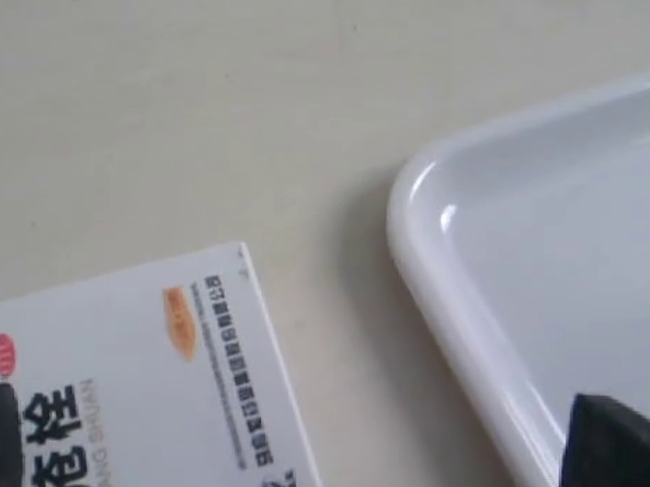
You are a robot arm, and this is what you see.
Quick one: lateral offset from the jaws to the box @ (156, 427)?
Left 25 mm.

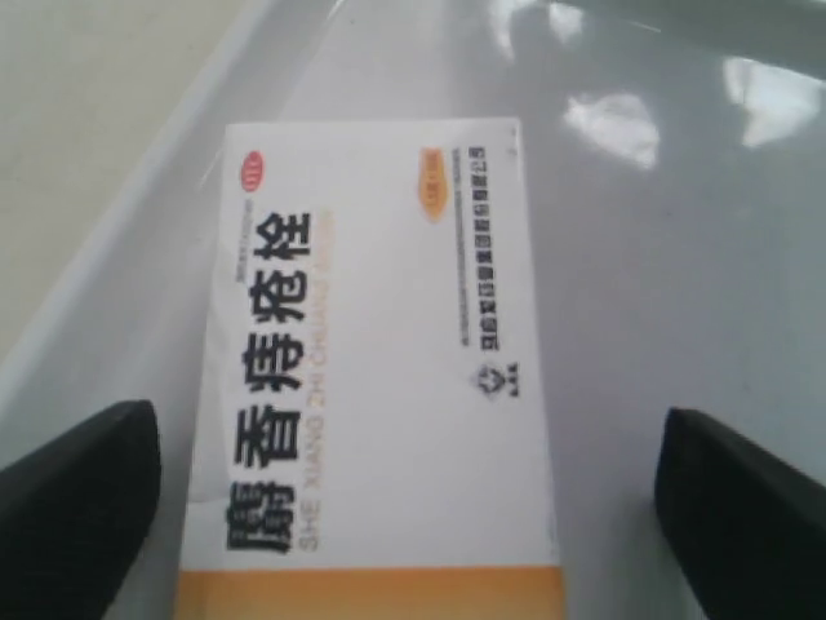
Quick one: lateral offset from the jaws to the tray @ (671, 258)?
Right 57 mm.

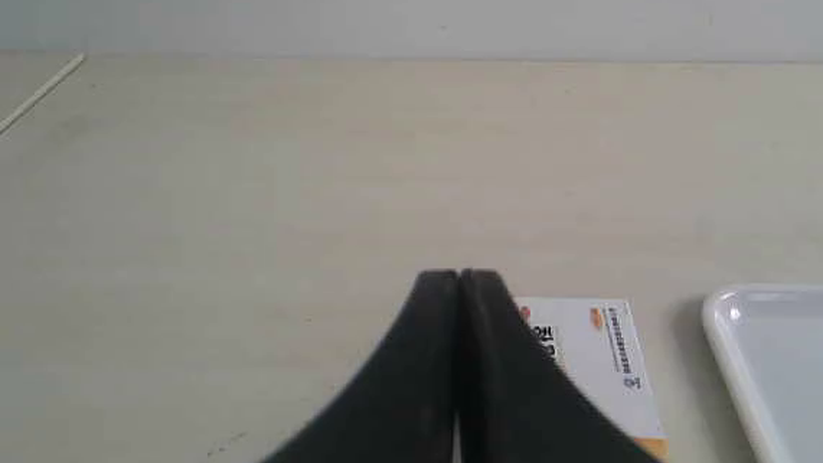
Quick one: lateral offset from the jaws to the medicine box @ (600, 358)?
Right 70 mm.

